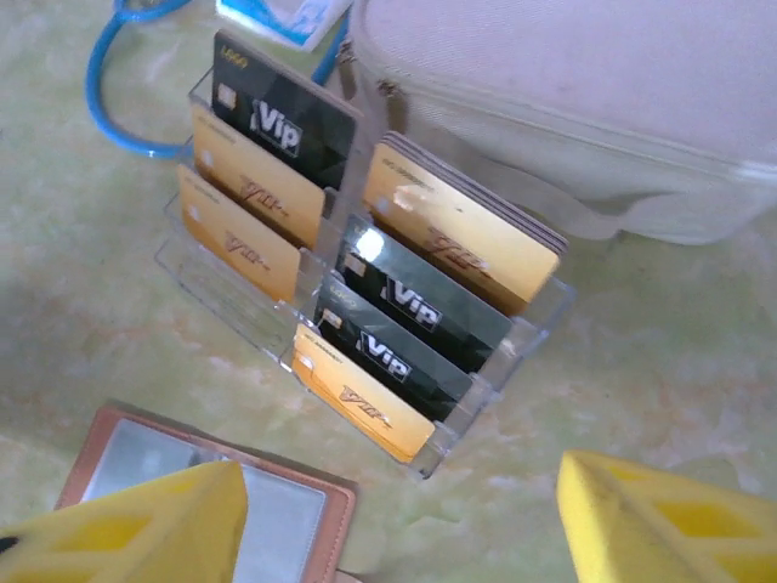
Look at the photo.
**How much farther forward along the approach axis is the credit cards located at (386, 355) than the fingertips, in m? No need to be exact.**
0.13 m

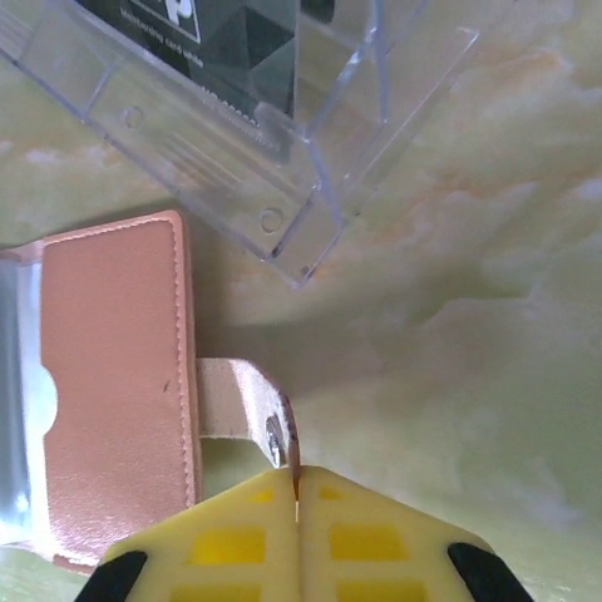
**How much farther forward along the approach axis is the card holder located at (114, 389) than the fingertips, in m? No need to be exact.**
0.05 m

